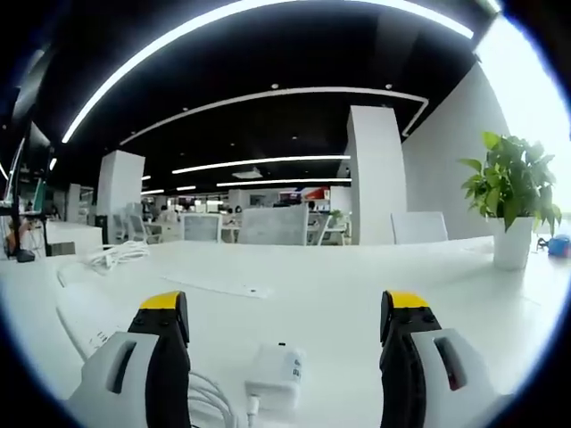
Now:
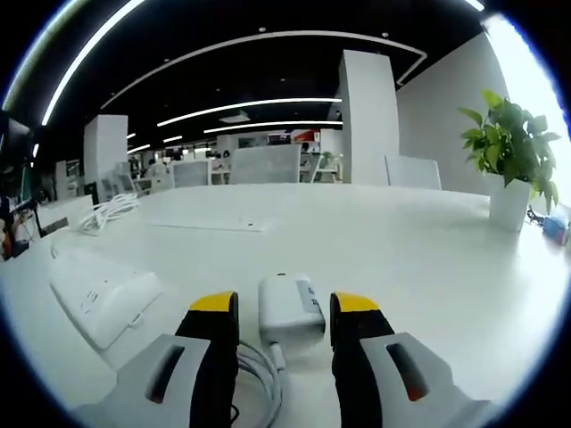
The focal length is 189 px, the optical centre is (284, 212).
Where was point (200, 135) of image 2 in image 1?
[213, 187]
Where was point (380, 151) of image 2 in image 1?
[388, 206]
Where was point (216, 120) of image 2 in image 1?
[229, 175]
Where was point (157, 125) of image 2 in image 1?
[172, 172]
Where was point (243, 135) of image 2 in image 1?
[254, 191]
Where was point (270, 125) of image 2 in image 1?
[281, 182]
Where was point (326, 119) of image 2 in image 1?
[336, 176]
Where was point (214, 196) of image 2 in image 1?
[221, 256]
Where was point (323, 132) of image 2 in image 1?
[333, 189]
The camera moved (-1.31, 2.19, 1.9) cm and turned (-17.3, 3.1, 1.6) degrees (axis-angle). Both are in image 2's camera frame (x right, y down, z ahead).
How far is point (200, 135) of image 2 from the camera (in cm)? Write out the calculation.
Same point in image 1: (213, 187)
Lens distortion: too large to triangulate
Depth by eye ≈ 426.2 cm
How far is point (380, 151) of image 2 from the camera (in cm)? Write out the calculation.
Same point in image 1: (388, 206)
Lens distortion: too large to triangulate
Depth by eye ≈ 230.4 cm
